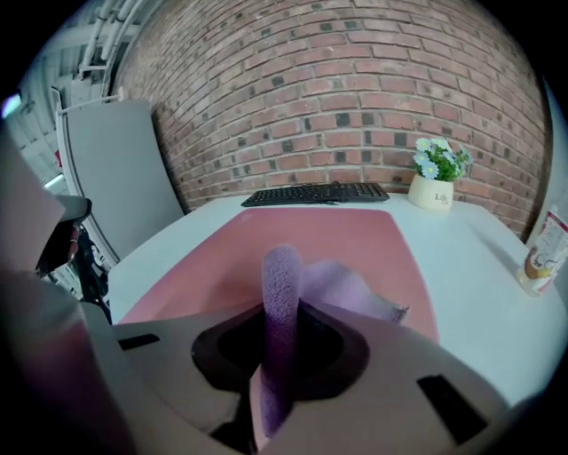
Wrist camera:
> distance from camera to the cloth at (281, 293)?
Its depth is about 8.7 centimeters.
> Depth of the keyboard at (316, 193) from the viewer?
The depth is 37.2 centimeters.
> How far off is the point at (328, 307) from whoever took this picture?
Estimated at 8.8 centimeters.
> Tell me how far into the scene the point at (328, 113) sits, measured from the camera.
It's roughly 32.3 centimeters from the lens.
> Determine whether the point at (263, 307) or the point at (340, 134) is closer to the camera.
The point at (263, 307) is closest.
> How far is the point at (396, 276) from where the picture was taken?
It's 13.3 centimeters away.
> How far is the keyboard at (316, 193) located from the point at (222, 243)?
Close to 28.1 centimeters.
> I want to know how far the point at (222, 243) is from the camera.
I'd estimate 26.9 centimeters.
